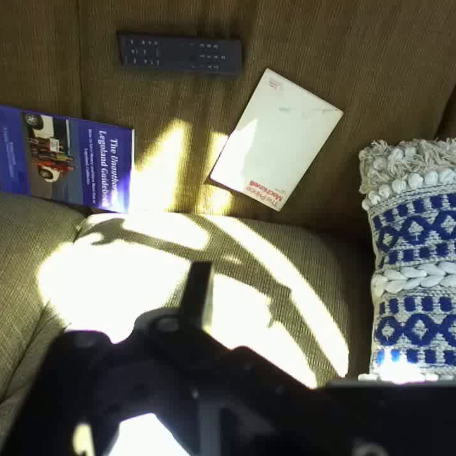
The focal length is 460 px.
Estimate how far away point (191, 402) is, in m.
0.100
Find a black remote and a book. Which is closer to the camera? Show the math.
Black remote: at (151, 51), depth ≈ 63.1 cm
Book: at (63, 156), depth ≈ 74.7 cm
Comparison: 63.1 < 74.7
Answer: black remote
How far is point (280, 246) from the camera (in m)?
0.703
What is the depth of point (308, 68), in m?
0.628
